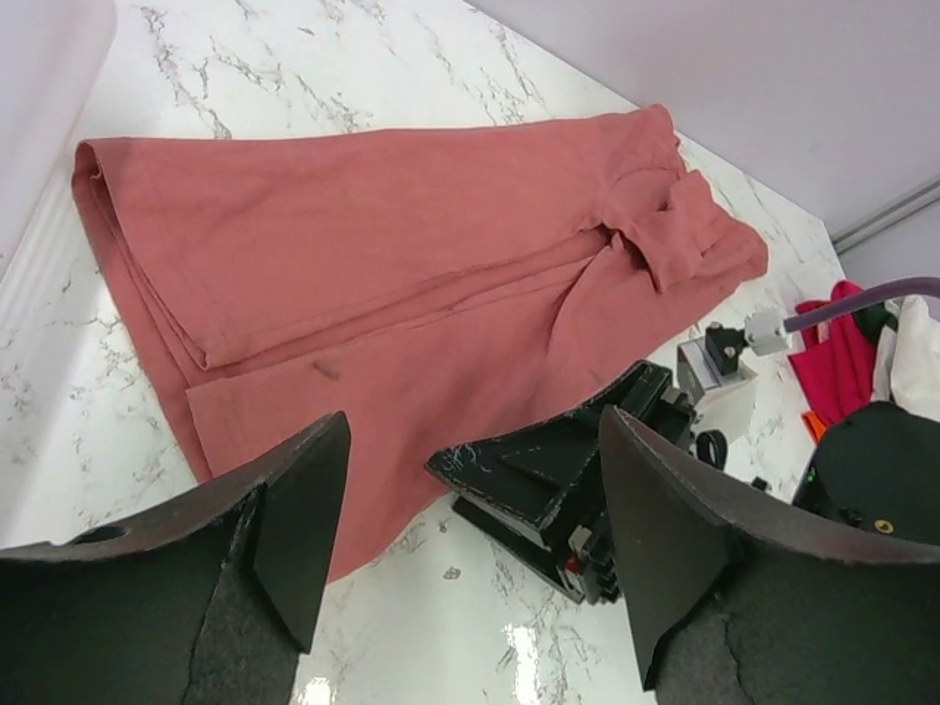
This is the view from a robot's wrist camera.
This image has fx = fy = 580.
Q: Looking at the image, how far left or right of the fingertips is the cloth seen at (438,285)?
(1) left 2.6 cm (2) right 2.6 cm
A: (1)
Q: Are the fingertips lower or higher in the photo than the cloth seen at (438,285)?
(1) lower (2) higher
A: (1)
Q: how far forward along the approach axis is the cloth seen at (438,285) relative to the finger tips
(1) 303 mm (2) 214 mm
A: (2)
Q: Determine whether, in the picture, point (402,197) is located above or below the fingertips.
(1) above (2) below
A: (1)
